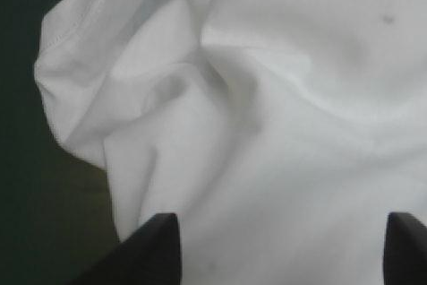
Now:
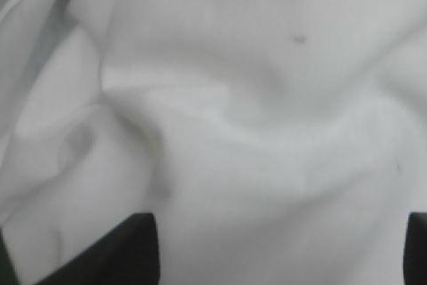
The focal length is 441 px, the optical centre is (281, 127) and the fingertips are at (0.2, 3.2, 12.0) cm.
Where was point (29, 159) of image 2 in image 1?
[118, 99]
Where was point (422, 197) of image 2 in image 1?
out of view
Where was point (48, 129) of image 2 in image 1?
[140, 76]
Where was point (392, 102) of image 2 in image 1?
out of view
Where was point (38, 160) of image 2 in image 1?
[127, 101]
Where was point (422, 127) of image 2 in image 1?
out of view
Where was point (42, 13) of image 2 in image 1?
out of view
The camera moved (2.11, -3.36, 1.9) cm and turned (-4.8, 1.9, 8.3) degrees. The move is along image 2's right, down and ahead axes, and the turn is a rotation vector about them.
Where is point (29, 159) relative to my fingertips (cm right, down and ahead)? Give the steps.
Same point in image 1: (118, 99)
Lens distortion: small
Without the rotation = (118, 99) rotated by (4.8, -1.9, -8.3) degrees = (95, 87)
Parallax in y = 87 - 159 = -72 px
Pixels from centre = 87 - 127 = -40 px
Depth = (focal length * move down - pixels from centre * move ahead) / parallax = (441 * (-3.36) - (-40) * 1.9) / (-72) = (-1481.76 - (-76)) / (-72) = -1405.76 / (-72) = 19.5 cm
Right of the camera ≈ -11.0 cm
Down from the camera ≈ 1.4 cm
From the fingertips = (right, down, depth) - fingertips = (-11.0, 1.4, 19.5) - (0.2, 3.2, 12.0) = (-11.2, -1.8, 7.5) cm
Would the fingertips close on that exact spot? no
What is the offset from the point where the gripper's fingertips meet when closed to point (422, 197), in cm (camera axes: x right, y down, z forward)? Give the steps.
Same point in image 1: out of view, so can't triangulate
Estimated depth ≈ 19.6 cm
Right of the camera = (x - centre x) * depth / focal length = (422 - 281) * 19.6 / 441 = 6.3 cm
Down from the camera = (y - centre y) * depth / focal length = (197 - 127) * 19.6 / 441 = 3.1 cm
From the fingertips = (right, down, depth) - fingertips = (6.3, 3.1, 19.6) - (0.2, 3.2, 12.0) = (6.1, -0.1, 7.6) cm
Would the fingertips close on that exact spot? no
